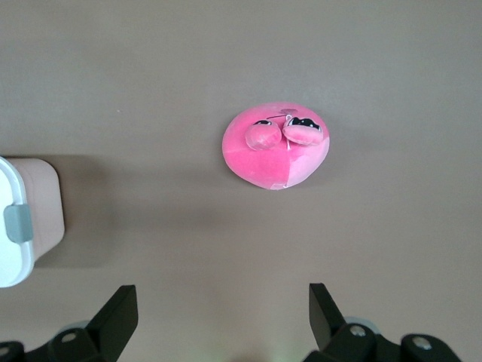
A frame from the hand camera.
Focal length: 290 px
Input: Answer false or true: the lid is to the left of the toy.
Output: true
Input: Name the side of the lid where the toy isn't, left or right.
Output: left
